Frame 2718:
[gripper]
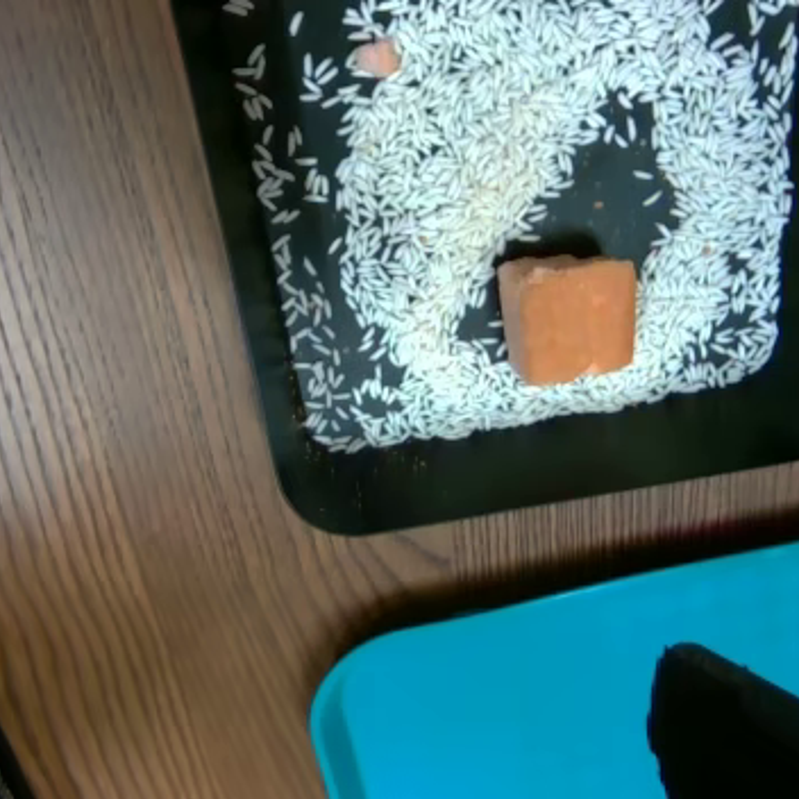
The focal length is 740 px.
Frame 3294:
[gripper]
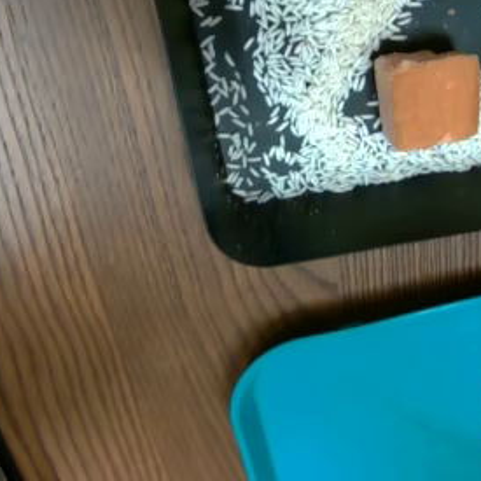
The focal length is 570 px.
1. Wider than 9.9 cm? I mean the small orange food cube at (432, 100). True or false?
false
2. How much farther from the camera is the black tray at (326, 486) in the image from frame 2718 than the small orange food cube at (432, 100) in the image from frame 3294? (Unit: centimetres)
4.0 cm
